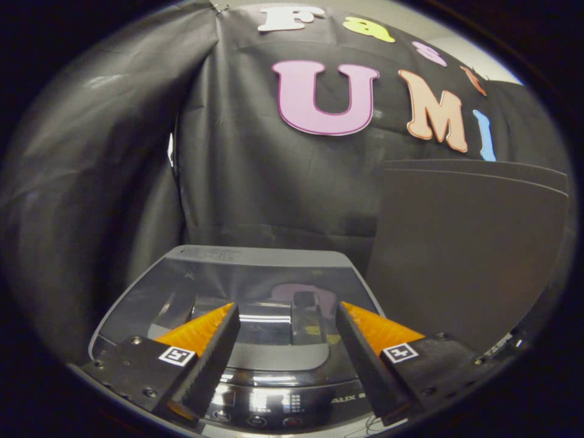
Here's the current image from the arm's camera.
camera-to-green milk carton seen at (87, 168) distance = not in this picture
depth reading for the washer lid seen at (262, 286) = 11.1 inches
